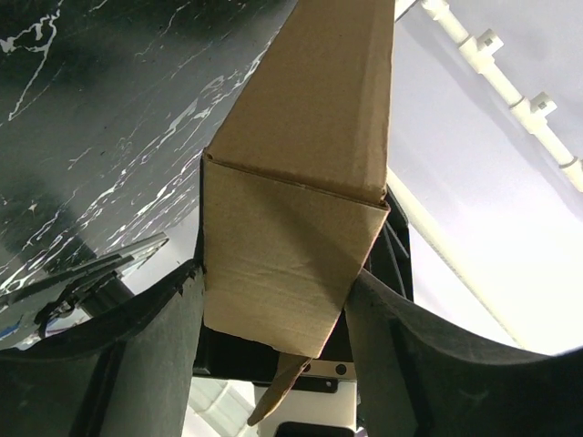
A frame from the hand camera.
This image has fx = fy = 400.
Seen from the camera, the point at x=268, y=209 lies at a depth of eleven centimetres.
Seen from the camera, of the box @ x=291, y=247 and the point at x=422, y=388 the further one is the box @ x=291, y=247.
In the comparison between the point at x=513, y=58 and the point at x=376, y=298, the closer to the camera is the point at x=376, y=298.
The range from the camera to the point at x=275, y=137 is eleven centimetres.
The straight-line distance between the point at x=356, y=358 and the box @ x=291, y=247 is four centimetres.
